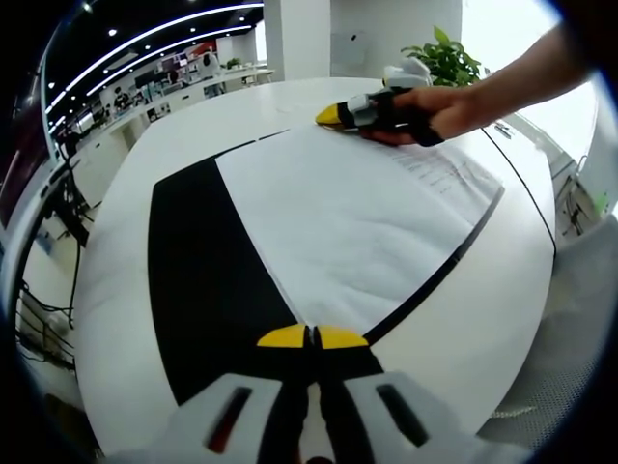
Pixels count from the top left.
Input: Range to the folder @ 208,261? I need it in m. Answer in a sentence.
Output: The folder @ 208,261 appears at a camera distance of 0.158m.
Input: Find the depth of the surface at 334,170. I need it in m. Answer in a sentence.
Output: From the lens, the surface at 334,170 is about 0.229m away.
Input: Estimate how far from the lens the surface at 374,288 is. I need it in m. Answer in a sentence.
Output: The camera's distance to the surface at 374,288 comes out to 0.137m.
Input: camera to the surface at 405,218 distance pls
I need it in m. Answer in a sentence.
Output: The camera sees the surface at 405,218 at a depth of 0.176m.
